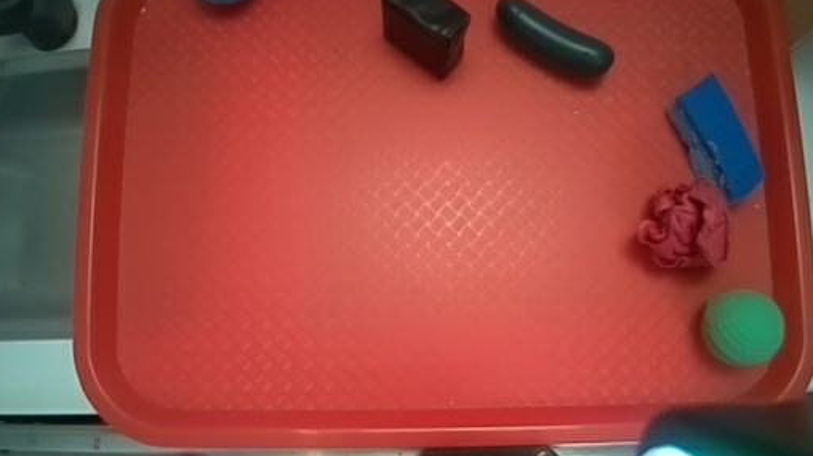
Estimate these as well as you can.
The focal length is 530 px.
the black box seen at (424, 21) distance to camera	27.5 cm
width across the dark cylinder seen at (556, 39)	2.4 cm
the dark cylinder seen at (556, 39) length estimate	7.3 cm
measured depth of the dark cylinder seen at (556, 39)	29.9 cm
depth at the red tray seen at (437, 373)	29.6 cm
